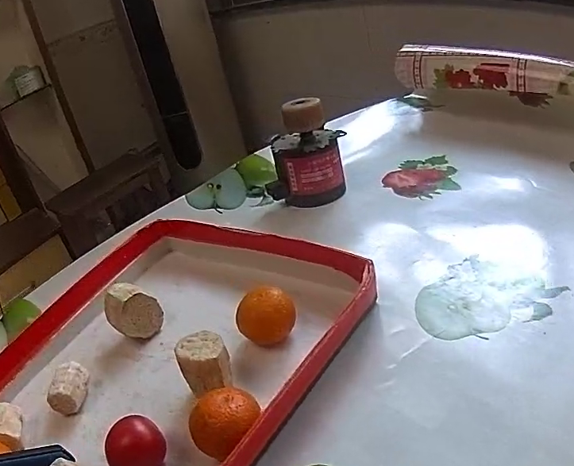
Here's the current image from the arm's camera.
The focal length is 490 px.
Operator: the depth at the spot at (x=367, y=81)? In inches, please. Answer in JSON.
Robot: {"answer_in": 66.7}
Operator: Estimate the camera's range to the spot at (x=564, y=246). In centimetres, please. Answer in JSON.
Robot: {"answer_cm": 31.6}
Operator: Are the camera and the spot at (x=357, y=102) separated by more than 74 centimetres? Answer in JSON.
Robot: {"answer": true}
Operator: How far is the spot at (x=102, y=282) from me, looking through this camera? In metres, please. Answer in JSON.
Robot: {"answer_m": 0.365}
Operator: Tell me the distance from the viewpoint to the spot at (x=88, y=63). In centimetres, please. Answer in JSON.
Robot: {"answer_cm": 194.4}
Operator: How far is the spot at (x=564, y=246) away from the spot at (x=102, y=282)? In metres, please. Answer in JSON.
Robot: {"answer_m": 0.350}
